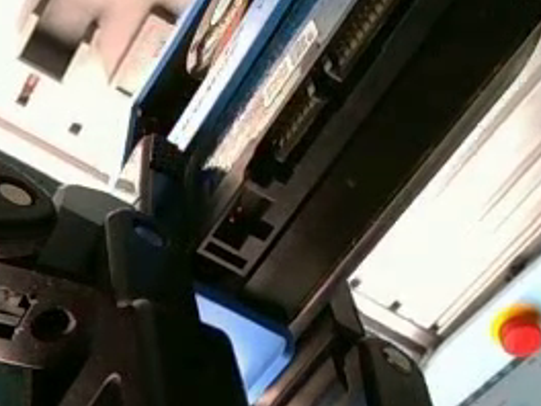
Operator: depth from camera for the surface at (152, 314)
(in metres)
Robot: ~0.095 m
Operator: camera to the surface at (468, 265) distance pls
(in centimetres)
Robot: ~63.3 cm
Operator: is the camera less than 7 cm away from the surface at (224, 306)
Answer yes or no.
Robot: no
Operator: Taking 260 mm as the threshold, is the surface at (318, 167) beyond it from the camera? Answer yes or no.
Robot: no
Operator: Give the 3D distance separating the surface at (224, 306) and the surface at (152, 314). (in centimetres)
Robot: ~3.7 cm
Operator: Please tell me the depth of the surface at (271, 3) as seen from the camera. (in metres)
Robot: ~0.143 m
